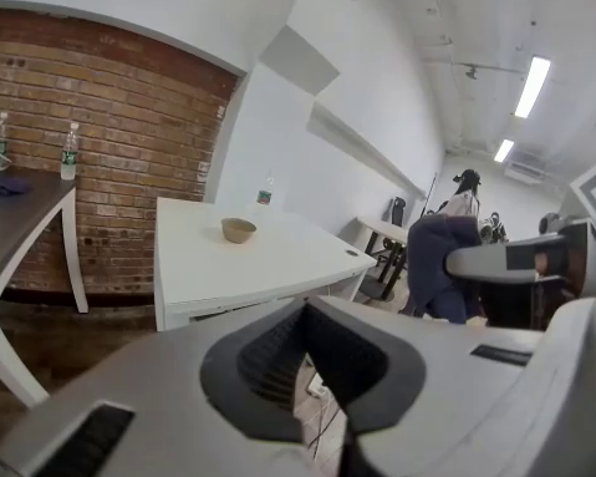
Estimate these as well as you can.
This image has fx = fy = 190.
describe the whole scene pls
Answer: A wrist or gripper camera looks past dark gripper fingers at a white table holding a tan bowl and a clear bottle. On the left there's a brick wall and a dark-topped table with bottles on it. On the right are another table, a person in the background, a dark blue cloth-like item and some grey and black equipment, under bright ceiling lights.
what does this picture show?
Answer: It shows a room with white and brick walls, seen from behind a gripper, with a bowl and a bottle on a white table in front.
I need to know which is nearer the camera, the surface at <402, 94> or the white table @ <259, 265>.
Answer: white table @ <259, 265>
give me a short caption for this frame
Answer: Gripper view of a bowl on a table
